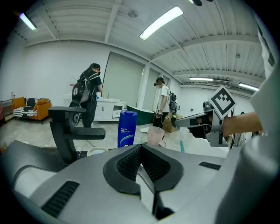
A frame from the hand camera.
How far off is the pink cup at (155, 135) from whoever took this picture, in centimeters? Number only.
28.4
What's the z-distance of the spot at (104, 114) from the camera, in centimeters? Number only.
181.3
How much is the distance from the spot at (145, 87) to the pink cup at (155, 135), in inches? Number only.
113.1
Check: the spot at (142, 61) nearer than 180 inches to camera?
yes
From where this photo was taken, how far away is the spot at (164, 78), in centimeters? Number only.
347.7
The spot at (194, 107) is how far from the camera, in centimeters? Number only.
356.6
